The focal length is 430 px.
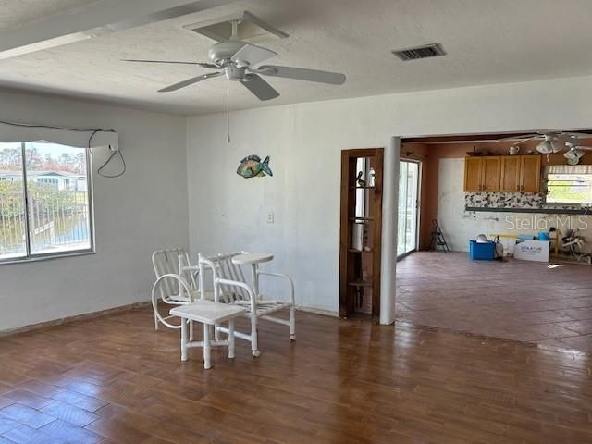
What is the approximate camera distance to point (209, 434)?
2.52m

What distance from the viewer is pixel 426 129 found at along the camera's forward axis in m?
4.17

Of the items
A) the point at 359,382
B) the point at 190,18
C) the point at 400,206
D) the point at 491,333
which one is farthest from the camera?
the point at 400,206

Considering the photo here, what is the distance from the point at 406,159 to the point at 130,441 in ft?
24.8

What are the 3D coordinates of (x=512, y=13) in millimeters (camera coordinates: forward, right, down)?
(2219, 1130, -1087)

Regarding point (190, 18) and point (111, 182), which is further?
point (111, 182)

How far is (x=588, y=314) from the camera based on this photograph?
4.94 m

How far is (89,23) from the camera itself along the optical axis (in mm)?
2146

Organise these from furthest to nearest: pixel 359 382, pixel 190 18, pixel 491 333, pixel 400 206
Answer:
pixel 400 206, pixel 491 333, pixel 359 382, pixel 190 18

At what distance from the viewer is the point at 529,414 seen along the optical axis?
8.94 ft

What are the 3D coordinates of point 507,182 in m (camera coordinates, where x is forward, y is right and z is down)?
(8.89, 4.41, -0.82)

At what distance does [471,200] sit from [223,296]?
7128 mm

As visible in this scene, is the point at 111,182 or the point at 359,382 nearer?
the point at 359,382

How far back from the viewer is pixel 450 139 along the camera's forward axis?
7.04 meters

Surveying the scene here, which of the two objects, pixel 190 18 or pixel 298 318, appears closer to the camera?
pixel 190 18

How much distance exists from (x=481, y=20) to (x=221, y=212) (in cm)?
397

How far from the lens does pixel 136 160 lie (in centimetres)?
522

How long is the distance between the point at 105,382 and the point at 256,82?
2.45 m

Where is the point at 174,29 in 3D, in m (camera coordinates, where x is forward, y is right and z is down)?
(2.46, -0.70, -1.11)

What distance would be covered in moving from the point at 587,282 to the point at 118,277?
6.80m

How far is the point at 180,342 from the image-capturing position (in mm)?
3988

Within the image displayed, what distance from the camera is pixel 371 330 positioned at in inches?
171

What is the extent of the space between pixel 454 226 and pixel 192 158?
6399 millimetres
